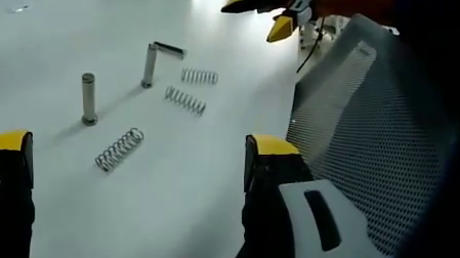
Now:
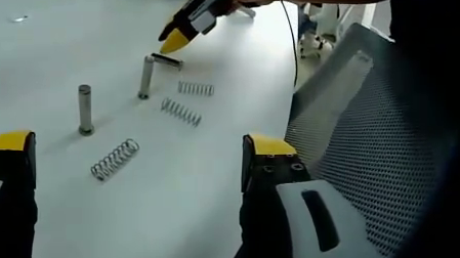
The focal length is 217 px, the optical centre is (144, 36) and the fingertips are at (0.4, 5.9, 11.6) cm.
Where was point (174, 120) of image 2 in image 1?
[178, 108]
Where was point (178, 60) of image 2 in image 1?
[181, 49]
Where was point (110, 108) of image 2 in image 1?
[113, 96]
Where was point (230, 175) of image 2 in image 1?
[232, 166]
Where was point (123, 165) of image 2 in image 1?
[127, 155]
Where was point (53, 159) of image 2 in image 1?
[56, 150]
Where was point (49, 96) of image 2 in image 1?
[50, 89]
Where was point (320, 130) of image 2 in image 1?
[322, 123]
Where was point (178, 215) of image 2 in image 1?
[184, 206]
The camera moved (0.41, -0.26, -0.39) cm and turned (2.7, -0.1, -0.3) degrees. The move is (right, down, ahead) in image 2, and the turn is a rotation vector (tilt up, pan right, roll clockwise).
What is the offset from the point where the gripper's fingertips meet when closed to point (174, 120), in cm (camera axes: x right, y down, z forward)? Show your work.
In image 1: (178, 108)
Lens distortion: small
Without the rotation = (178, 108) rotated by (-2.7, 0.1, 0.3) degrees = (179, 120)
Parallax in x = 179 − 174 = 5 px, too small to triangulate
Estimated depth ≈ 24.7 cm
Right of the camera ≈ 3.7 cm
Down from the camera ≈ 10.2 cm
Offset = (right, down, depth) − fingertips = (3.7, 10.2, 24.7) − (0.4, 5.9, 11.6) = (3.3, 4.3, 13.1) cm
Is that point where the fingertips would close? no
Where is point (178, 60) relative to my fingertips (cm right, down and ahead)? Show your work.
In image 1: (181, 49)
Lens distortion: small
Without the rotation = (181, 49) rotated by (-2.7, 0.1, 0.3) degrees = (181, 60)
Parallax in x = 181 − 178 = 3 px, too small to triangulate
Estimated depth ≈ 37.3 cm
Right of the camera ≈ 6.0 cm
Down from the camera ≈ 4.3 cm
Offset = (right, down, depth) − fingertips = (6.0, 4.3, 37.3) − (0.4, 5.9, 11.6) = (5.6, -1.6, 25.7) cm
Is that point where the fingertips would close? no
